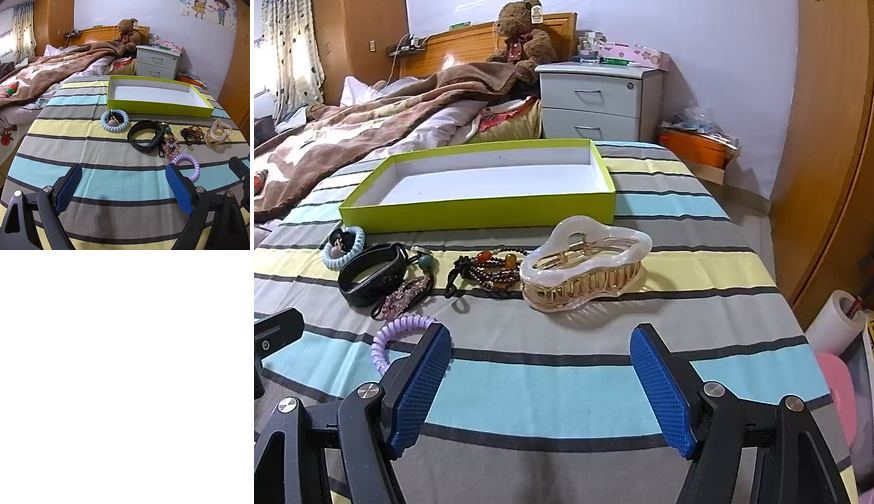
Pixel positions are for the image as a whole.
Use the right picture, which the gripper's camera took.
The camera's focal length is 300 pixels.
Estimate the depth separation of the teddy bear near (523, 38) relative to the black wristband near (368, 288). In centimetres, please. Round it. Say it as you would aloud.

eighty-eight centimetres

For this image, determine the depth of the white nightstand near (600, 102). In centimetres, please. Round it. Say it as you would aloud.

ninety-seven centimetres

Estimate the camera's range to the empty lime-green box near (482, 217). In centimetres, please. Round it. Say it as you would aloud.

twenty-seven centimetres

How far back from the lens is pixel (607, 493)? In centimetres, please. Round it. Say it as you would aloud.

eleven centimetres

What's the depth of pixel (371, 165) in this frame? In centimetres, please. Round it. Say it as you would aloud.

forty-three centimetres

Which is further into the scene, pixel (483, 145) or pixel (709, 323)?

pixel (483, 145)

Estimate how far from the lens pixel (543, 3) is. In centimetres, please. Round it. Say it as you would aloud.

one hundred twenty centimetres

Estimate the camera's range to pixel (445, 129). In centimetres, please. Round it. Say it as you would aloud.

seventy-nine centimetres

